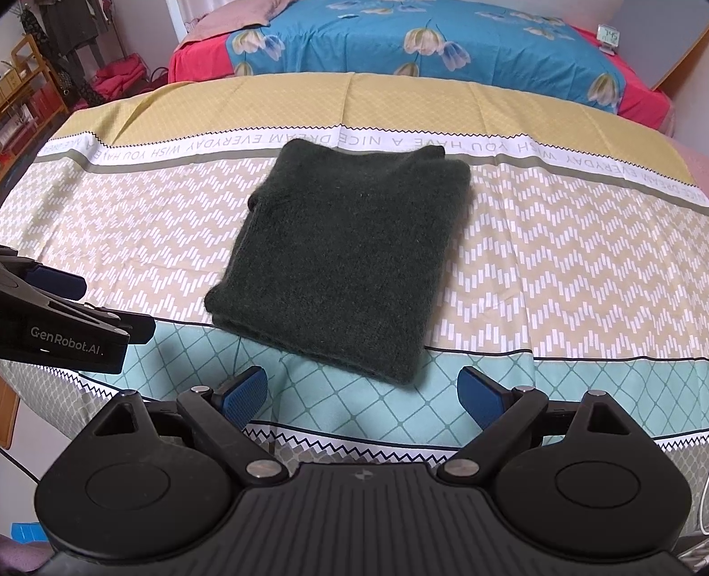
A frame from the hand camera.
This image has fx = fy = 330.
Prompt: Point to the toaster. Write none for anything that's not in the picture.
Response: none

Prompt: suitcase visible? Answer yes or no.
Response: No

